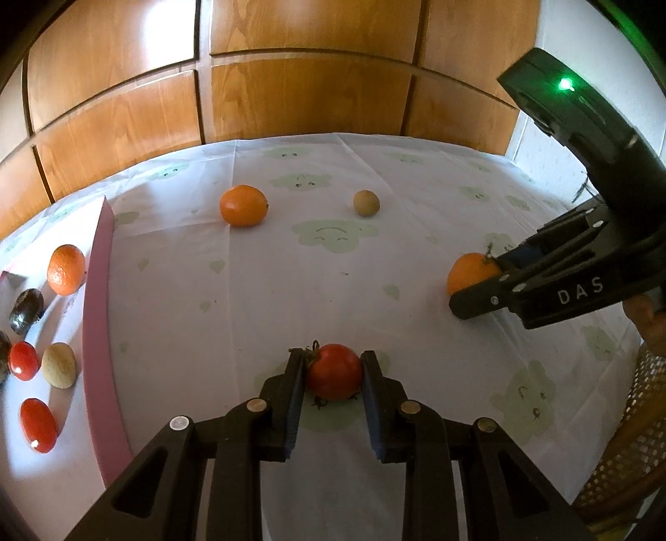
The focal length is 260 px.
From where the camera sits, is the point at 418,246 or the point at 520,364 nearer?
the point at 520,364

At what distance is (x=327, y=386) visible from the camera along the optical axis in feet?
0.332

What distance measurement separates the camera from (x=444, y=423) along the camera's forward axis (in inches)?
2.57

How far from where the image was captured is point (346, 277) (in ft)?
0.550

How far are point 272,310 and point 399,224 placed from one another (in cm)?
13.8

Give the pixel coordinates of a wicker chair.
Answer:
(624, 458)

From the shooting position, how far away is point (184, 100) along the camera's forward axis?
27.3 centimetres

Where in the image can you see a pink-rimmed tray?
(98, 312)

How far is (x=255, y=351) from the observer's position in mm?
126

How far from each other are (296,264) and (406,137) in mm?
435

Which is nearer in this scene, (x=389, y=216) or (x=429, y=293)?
(x=429, y=293)

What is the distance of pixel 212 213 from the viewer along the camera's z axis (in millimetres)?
203

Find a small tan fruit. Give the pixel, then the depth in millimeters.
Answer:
[366,203], 211 millimeters

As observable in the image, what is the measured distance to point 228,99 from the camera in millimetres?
303

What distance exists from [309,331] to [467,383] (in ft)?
0.310

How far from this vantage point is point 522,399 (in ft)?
0.374

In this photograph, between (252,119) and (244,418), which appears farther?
(252,119)

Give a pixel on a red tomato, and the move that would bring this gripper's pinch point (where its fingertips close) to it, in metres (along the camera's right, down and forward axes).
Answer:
[335,377], offset (0.002, 0.001, -0.029)

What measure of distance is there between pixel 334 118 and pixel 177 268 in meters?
0.389

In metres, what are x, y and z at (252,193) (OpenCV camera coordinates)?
(-0.060, -0.075, 0.181)

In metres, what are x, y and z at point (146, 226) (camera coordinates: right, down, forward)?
(-0.170, -0.059, 0.186)
